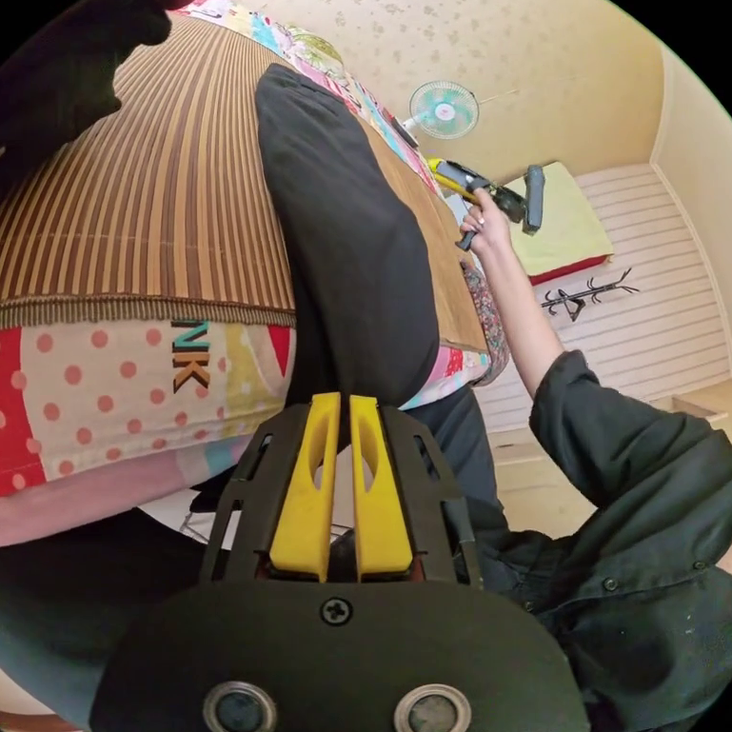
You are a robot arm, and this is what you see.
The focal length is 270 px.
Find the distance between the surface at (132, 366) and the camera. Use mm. 132mm.
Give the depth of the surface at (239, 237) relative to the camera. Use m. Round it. 0.22m.
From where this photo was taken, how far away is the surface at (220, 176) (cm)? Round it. 22cm.
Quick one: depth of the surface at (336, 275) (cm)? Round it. 26cm.
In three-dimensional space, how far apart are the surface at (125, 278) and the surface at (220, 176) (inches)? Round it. 7in.
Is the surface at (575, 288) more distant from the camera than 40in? Yes.
